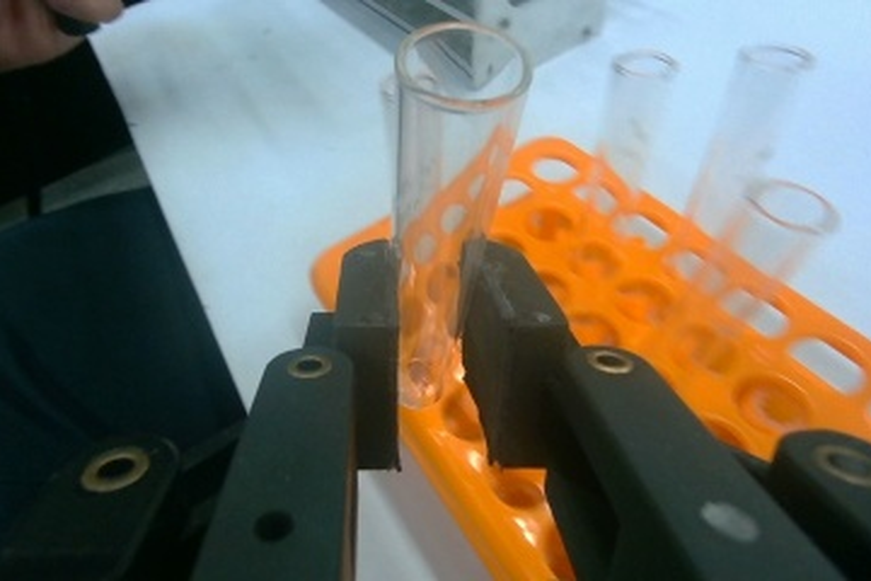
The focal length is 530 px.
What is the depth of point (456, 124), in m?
0.064
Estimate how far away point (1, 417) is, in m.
0.303
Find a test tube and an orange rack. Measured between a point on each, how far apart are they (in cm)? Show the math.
Test tube: pixel (770, 66), depth ≈ 12.5 cm
Orange rack: pixel (804, 376), depth ≈ 14.5 cm
Gap in the image plane ≈ 8.1 cm
Depth gap = 14.5 − 12.5 = 2.0 cm
Straight-line distance = √(gap in the image plane² + depth gap²) = √(8.1² + 2.0²) = 8.3 cm
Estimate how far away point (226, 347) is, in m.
0.243
